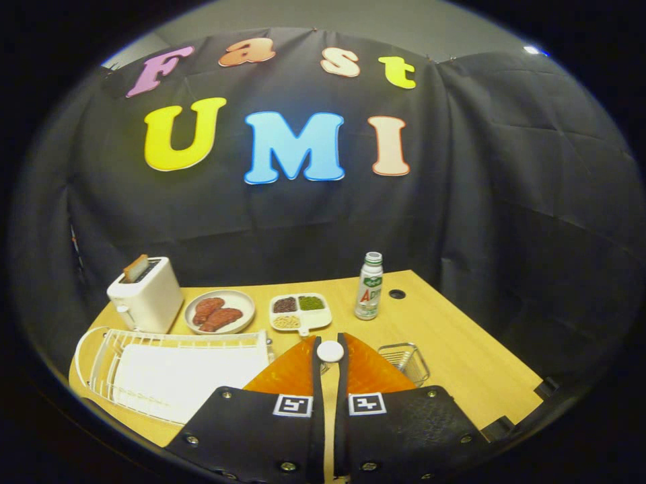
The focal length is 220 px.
Would the spot at column 487, row 152 be farther from the viewpoint than the wooden table located at column 469, row 349?
Options: Yes | No
Yes
Find the distance between the spot at column 412, row 163 and the camera.
Options: 34.6 in | 50.8 in | 74.6 in
34.6 in
What's the camera's distance to the spot at column 301, row 205?
Options: 31.1 in | 61.4 in | 15.7 in
31.1 in
How much distance separates the camera from the spot at column 420, row 115?
Options: 18.0 in | 32.7 in
32.7 in
What distance is there between the wooden table located at column 469, row 349 and the spot at column 412, row 163?
Options: 164.5 in | 74.8 in | 34.0 in
34.0 in
